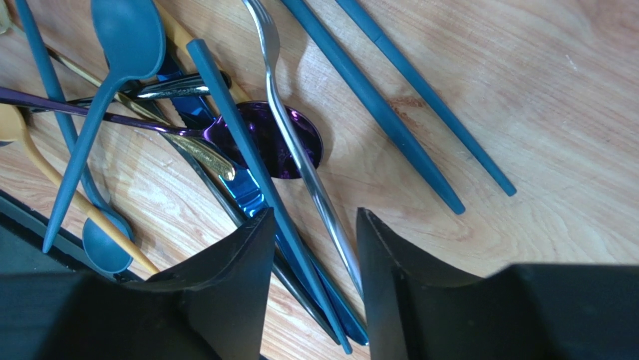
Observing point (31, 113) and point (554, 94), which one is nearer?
point (554, 94)

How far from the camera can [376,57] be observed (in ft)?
0.434

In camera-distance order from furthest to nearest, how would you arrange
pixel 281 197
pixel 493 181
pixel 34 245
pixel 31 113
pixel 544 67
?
pixel 34 245 → pixel 31 113 → pixel 281 197 → pixel 493 181 → pixel 544 67

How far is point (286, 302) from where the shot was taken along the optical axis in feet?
0.669

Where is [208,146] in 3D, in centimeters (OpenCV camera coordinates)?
(-5.4, -1.6, 16.2)

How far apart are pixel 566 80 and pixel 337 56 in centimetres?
8.5

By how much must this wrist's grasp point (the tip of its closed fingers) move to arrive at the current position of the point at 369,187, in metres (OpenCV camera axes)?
(0.027, -0.013, 0.007)

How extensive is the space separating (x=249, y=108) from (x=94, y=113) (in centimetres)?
8.2

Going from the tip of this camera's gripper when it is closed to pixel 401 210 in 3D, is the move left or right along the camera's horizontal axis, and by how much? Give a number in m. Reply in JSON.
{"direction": "right", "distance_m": 0.042}

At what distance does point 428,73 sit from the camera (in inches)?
5.07

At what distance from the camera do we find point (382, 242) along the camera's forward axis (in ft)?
0.329

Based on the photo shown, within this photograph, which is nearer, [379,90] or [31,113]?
[379,90]

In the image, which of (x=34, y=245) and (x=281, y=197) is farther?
(x=34, y=245)

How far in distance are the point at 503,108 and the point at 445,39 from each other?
0.036 metres

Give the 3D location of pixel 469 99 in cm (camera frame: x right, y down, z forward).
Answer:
(6.2, -3.2, 12.8)

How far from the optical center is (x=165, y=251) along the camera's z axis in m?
0.220

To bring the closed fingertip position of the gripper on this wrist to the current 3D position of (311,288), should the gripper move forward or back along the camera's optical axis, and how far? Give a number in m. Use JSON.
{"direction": "forward", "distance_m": 0.031}

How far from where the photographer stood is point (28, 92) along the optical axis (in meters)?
0.200

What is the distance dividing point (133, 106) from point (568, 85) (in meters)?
0.197

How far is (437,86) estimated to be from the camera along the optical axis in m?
0.130

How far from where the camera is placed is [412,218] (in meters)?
0.156

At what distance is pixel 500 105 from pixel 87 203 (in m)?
0.239

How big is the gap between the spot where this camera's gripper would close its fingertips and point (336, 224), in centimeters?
1.5

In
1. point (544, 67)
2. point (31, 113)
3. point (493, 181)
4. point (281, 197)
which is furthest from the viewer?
point (31, 113)

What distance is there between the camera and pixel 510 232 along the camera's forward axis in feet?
0.472

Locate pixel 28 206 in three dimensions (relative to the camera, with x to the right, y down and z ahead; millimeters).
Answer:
(-225, 22, 250)

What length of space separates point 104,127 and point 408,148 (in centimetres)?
17.7
